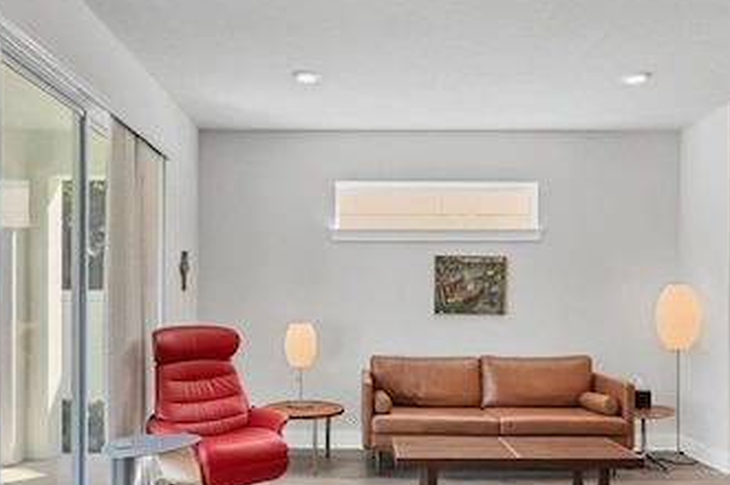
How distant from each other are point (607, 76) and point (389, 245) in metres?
2.15

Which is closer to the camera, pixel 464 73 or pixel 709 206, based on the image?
pixel 464 73

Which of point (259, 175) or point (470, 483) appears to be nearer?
point (470, 483)

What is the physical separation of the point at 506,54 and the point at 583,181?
207 centimetres

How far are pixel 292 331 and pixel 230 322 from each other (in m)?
0.71

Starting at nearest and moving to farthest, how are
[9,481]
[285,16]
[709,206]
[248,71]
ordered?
[9,481] → [285,16] → [248,71] → [709,206]

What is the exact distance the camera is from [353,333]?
5.47 meters

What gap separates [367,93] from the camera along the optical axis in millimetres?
4662

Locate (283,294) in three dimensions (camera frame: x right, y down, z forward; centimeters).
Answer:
(-71, 47, 550)

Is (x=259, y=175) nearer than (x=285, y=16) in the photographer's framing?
No

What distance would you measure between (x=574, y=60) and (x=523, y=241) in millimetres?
1855

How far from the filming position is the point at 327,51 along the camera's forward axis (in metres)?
3.89

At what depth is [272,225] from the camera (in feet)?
18.2

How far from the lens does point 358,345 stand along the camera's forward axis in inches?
215

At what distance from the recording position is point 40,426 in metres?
3.39

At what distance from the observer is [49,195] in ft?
11.9

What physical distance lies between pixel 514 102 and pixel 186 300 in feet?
9.80

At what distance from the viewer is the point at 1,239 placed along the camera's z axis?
2.56m

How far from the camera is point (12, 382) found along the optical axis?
9.29 feet

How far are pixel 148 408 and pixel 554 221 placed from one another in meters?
3.65

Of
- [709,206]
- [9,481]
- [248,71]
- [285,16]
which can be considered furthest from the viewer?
[709,206]

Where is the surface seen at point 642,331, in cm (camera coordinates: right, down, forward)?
(240, 79, 545)

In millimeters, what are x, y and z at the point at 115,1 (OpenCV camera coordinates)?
(-1228, -1170, 3258)
